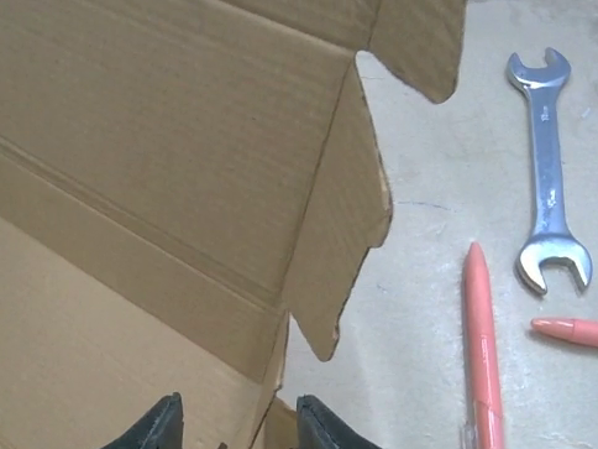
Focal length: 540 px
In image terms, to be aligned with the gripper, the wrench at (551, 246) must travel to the left.
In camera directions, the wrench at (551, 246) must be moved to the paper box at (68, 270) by 24.3 centimetres left, 1.1 centimetres down and 0.7 centimetres forward.
